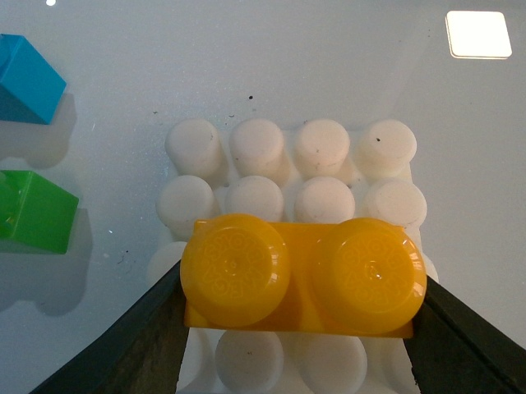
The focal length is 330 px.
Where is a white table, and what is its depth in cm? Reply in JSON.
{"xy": [271, 57], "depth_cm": 20.9}
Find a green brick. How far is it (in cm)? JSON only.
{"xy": [33, 212], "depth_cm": 14.1}
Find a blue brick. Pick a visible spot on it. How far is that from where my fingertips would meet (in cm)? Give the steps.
Where the fingertips would meet: at (290, 270), depth ≈ 10.2 cm
Blue brick: at (29, 78), depth ≈ 17.6 cm
Forward = object depth - fingertip depth = 17.6 - 10.2 = 7.4 cm
Right of the fingertips ≈ -13.5 cm
Down from the fingertips ≈ -8.8 cm
Straight-line distance = sqrt(forward^2 + right^2 + down^2) = sqrt(7.4^2 + (-13.5)^2 + (-8.8)^2) = 17.7 cm
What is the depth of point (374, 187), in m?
0.14
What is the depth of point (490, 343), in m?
0.07
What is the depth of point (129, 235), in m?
0.17
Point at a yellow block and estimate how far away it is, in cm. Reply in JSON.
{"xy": [300, 275], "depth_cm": 8.4}
